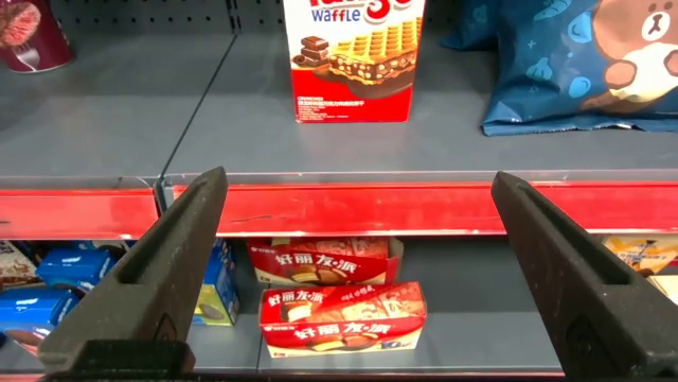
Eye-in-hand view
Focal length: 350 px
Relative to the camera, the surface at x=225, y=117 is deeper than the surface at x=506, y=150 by forty-nine millimetres.
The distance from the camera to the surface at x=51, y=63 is three hundred eighty-six millimetres.
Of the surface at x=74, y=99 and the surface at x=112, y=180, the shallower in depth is the surface at x=112, y=180.
